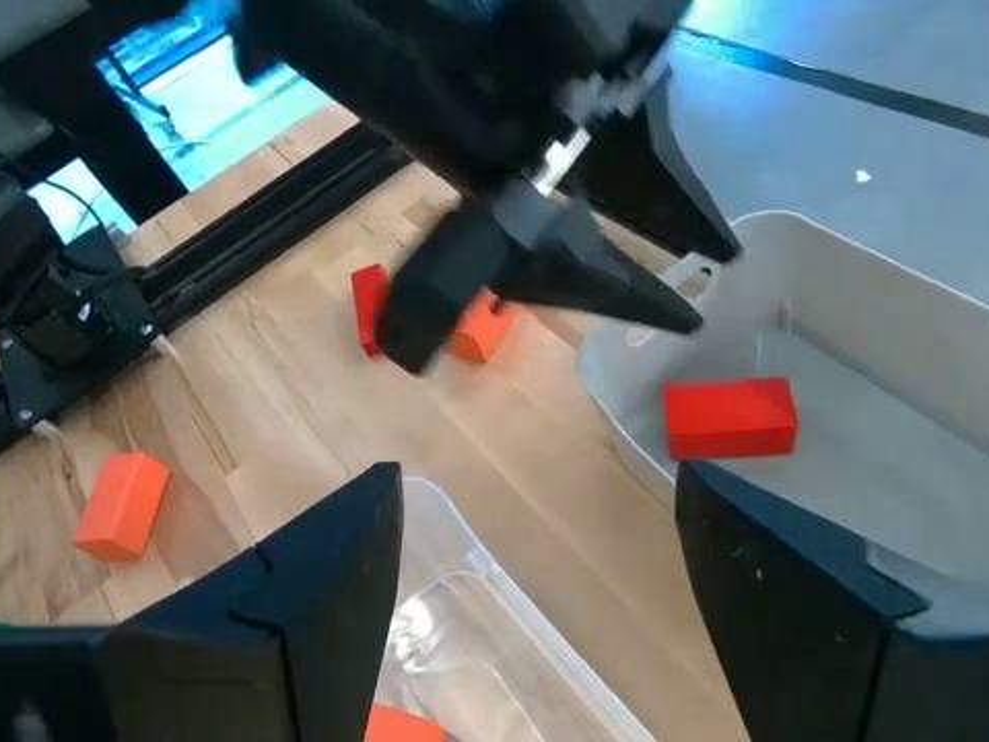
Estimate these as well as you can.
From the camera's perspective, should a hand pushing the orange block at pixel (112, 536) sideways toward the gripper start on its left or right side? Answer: Left
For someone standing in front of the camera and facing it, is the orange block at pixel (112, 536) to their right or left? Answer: Right
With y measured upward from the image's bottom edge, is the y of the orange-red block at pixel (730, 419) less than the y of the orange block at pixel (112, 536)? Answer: No
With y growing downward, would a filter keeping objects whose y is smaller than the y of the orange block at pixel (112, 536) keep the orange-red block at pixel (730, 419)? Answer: Yes
